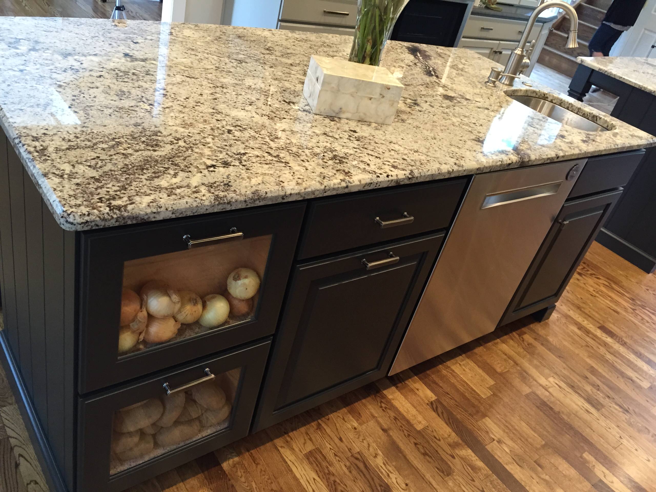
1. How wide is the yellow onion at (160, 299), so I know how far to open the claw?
around 0.08 m
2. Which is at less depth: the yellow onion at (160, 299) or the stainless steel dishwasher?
the yellow onion
